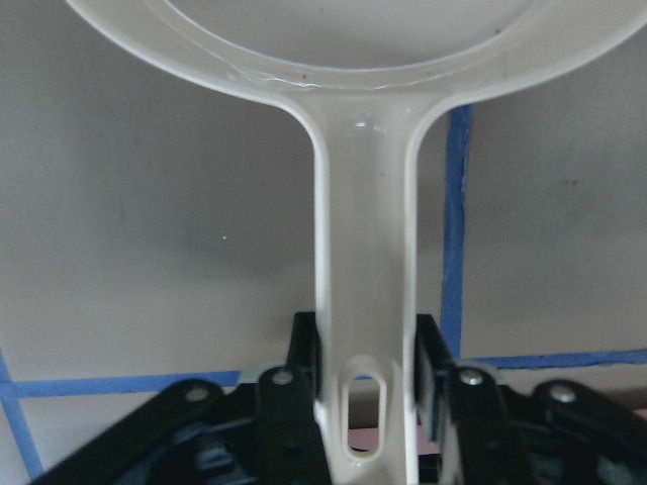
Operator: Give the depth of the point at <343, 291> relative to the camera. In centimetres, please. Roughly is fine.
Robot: About 14 centimetres
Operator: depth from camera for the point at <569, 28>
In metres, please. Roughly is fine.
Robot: About 0.15 metres
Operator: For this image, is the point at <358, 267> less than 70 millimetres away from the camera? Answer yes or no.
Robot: No
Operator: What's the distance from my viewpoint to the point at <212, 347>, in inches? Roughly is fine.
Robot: About 9 inches
